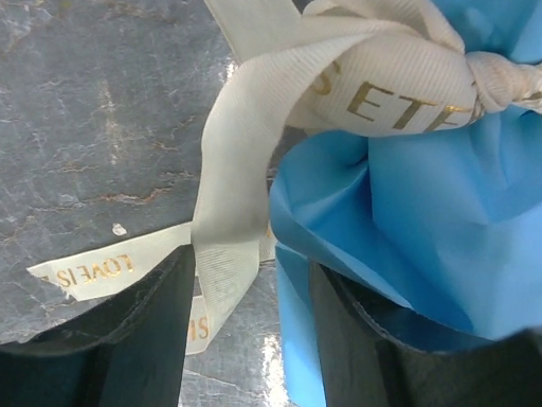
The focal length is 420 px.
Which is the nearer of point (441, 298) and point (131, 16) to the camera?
point (441, 298)

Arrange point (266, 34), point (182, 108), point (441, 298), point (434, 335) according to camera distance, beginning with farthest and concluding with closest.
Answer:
point (182, 108) > point (266, 34) > point (441, 298) > point (434, 335)

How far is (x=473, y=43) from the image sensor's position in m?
0.085

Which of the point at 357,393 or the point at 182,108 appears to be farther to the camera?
the point at 182,108

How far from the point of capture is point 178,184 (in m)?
0.175

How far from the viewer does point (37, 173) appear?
0.638ft

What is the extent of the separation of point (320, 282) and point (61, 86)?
13.8 centimetres

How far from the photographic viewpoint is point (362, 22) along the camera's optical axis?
0.267 ft

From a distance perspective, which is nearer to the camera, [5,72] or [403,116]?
[403,116]

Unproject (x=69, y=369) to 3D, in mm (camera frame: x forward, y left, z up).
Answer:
(50, 25, -20)

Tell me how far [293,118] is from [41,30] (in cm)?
13.6

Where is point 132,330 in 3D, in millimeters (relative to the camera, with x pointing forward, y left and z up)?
(77, 26, -24)

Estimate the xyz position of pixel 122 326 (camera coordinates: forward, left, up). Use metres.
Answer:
(0.078, 0.029, -0.024)

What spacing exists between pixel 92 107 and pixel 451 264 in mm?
152

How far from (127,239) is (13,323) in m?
0.112

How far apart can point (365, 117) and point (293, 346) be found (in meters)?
0.098

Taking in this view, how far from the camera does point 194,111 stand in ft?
0.530

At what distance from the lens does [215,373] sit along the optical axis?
0.681 feet

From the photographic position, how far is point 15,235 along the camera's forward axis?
213 millimetres

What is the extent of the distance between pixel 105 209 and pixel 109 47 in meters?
0.072

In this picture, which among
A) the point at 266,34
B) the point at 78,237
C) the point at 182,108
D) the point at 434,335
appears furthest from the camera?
the point at 78,237

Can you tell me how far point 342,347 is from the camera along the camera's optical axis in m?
0.094

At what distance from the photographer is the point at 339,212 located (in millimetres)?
98
